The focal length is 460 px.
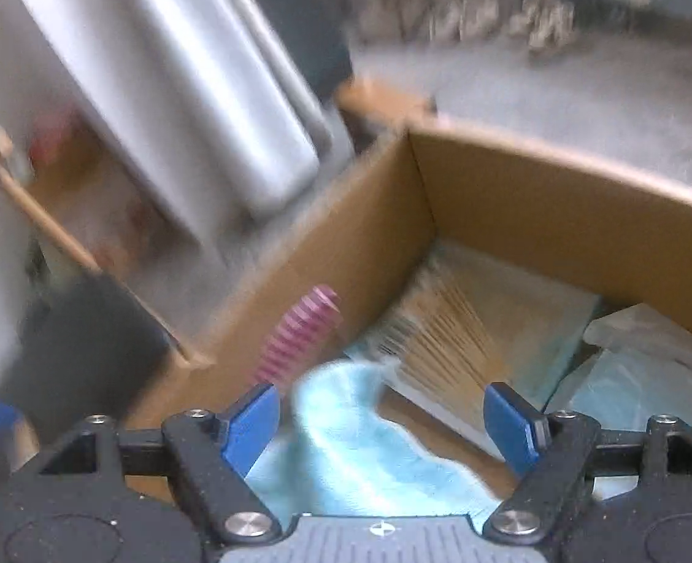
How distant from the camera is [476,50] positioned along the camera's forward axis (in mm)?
1359

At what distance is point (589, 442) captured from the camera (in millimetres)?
78

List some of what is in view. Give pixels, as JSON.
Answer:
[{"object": "light blue towel", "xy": [362, 453]}]

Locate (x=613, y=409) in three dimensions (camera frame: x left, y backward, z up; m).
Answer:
(-0.142, -0.208, -0.069)

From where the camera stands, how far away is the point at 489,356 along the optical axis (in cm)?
26.3

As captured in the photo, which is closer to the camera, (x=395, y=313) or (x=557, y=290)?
(x=557, y=290)

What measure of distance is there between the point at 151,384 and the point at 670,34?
5.336 ft

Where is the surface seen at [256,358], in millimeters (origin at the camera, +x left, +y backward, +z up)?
(53, -265, -45)

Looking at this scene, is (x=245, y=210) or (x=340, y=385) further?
(x=245, y=210)

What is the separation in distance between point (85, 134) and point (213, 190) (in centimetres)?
42.1

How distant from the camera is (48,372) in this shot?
0.537 meters

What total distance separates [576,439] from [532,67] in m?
1.409

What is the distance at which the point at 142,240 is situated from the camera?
1.288m

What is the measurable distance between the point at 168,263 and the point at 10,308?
2.022 ft

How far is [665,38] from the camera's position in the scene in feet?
3.445

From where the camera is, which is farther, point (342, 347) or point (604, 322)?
point (342, 347)

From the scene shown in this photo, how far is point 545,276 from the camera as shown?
10.60 inches

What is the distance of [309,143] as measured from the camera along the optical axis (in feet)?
3.836
